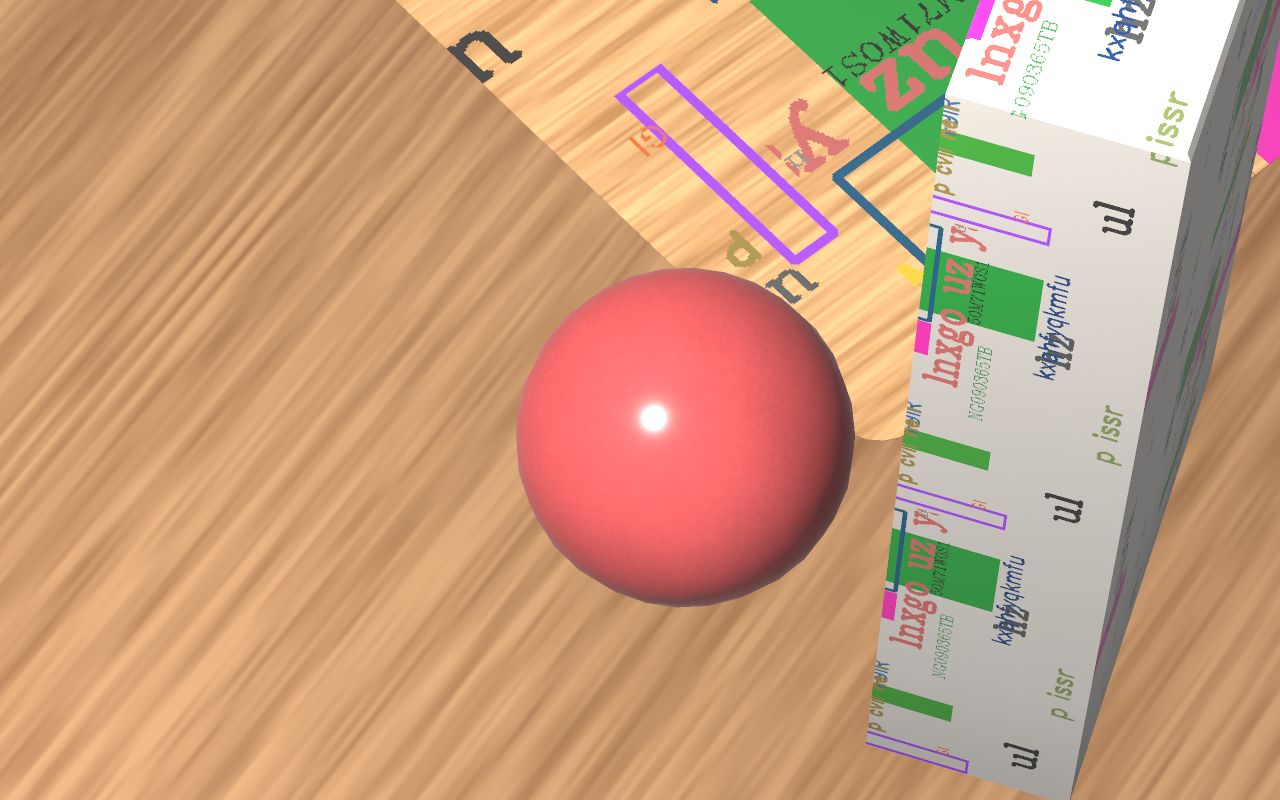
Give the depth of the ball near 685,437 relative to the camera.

905 millimeters

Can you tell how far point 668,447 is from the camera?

906 millimeters

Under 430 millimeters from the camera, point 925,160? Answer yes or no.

No

